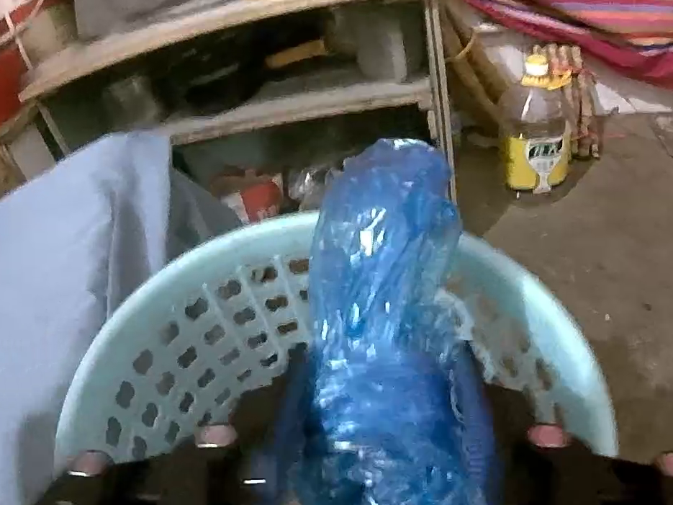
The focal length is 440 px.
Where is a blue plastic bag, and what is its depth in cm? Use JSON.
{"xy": [384, 477], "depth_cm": 8.5}
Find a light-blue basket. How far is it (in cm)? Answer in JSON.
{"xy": [207, 331], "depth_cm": 25.6}
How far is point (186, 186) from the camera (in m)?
0.451
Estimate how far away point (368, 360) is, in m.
0.107
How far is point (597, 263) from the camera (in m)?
0.831
